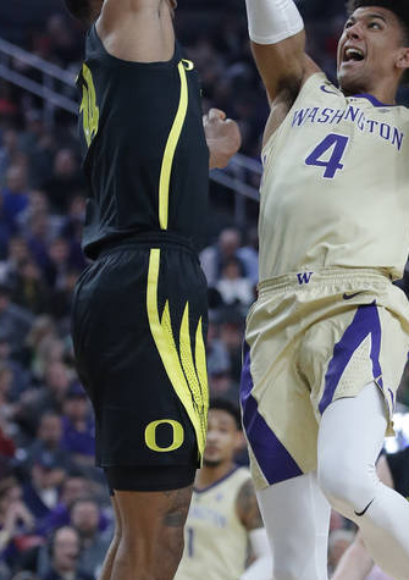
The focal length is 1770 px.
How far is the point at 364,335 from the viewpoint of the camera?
5417 mm

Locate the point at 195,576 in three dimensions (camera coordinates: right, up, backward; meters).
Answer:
(-0.04, -1.51, -9.32)

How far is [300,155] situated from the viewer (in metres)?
5.72

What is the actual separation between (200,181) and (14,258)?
1068 centimetres

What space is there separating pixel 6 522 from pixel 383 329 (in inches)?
280

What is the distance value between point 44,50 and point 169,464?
51.2 feet

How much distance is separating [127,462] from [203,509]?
4.58 metres

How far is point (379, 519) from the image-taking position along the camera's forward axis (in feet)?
16.9

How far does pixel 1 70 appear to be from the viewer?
1926cm

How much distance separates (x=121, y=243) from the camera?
513 cm

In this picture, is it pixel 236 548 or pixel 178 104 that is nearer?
pixel 178 104

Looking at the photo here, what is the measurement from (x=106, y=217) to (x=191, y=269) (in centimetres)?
29

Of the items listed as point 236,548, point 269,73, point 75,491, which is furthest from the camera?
point 75,491

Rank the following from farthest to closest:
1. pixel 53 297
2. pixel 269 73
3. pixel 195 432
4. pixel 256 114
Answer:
pixel 256 114
pixel 53 297
pixel 269 73
pixel 195 432

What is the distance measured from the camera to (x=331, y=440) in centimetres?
521

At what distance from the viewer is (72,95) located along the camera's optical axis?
66.9 ft

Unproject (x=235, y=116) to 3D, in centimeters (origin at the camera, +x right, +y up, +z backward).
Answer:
(34, 194, -1986)

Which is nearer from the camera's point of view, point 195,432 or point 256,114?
point 195,432

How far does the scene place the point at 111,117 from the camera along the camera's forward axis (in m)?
5.13

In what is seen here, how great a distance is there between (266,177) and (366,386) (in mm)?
876

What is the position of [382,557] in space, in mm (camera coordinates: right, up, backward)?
(534, -802, -5291)

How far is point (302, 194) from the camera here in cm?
564
